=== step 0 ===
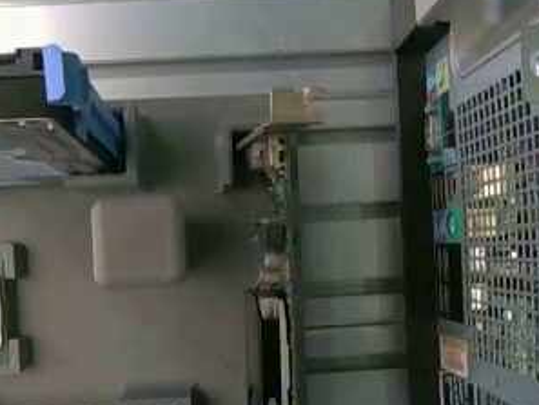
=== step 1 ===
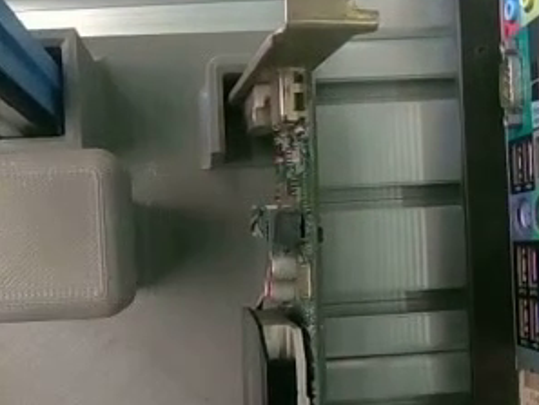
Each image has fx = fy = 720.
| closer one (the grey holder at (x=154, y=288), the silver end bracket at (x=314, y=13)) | the silver end bracket |
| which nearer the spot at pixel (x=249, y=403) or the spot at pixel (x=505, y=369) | the spot at pixel (x=249, y=403) |
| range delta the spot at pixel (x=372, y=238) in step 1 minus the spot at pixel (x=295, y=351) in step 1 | 9 cm |
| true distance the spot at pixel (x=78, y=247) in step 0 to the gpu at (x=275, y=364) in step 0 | 13 cm |
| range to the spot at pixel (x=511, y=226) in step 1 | 25 cm |
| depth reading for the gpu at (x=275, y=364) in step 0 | 29 cm |
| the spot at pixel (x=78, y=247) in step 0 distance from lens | 36 cm |
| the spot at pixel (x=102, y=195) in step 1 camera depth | 12 cm |
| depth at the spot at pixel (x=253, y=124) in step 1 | 22 cm |
